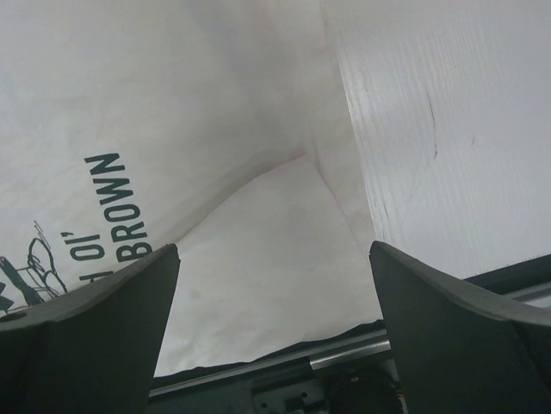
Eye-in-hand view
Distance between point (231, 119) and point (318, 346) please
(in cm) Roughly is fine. Around 22 cm.
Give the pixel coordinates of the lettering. (120, 207)
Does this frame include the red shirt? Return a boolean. false
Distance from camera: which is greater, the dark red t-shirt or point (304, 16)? There isn't a dark red t-shirt in this view.
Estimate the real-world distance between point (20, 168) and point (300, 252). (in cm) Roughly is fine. Close to 23 cm.
